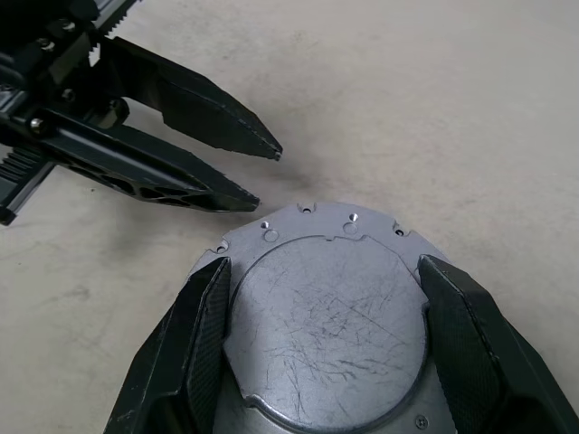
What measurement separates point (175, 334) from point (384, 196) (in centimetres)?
12.0

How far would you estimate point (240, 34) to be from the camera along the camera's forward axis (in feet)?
0.794

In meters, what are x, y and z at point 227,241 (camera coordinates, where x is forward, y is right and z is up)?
(0.112, -0.018, -0.008)

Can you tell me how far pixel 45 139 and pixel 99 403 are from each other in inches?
3.49

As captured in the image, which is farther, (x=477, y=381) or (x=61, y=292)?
(x=61, y=292)

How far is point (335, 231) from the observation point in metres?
0.110

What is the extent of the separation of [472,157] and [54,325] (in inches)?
7.81

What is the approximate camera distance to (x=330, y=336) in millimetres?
90

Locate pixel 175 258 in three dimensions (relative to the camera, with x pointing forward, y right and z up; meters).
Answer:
(0.152, -0.046, -0.017)

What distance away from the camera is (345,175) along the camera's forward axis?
6.87 inches

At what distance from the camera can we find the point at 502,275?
0.138 meters

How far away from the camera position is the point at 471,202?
0.519ft

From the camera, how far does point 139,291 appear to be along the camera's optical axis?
0.474 feet

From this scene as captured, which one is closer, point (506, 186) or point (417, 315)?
point (417, 315)

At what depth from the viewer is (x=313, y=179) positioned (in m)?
0.175

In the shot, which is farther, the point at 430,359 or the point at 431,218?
the point at 431,218

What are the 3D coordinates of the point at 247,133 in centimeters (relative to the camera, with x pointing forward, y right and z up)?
(12.9, -1.3, 3.0)

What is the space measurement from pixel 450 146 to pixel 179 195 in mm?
136

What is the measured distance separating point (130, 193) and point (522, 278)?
0.483ft

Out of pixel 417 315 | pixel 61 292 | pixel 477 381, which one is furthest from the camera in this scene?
pixel 61 292

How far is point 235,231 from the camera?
0.376 ft

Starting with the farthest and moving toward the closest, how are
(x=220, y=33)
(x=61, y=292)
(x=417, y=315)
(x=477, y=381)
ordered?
(x=220, y=33), (x=61, y=292), (x=417, y=315), (x=477, y=381)

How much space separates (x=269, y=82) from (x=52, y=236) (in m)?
0.143
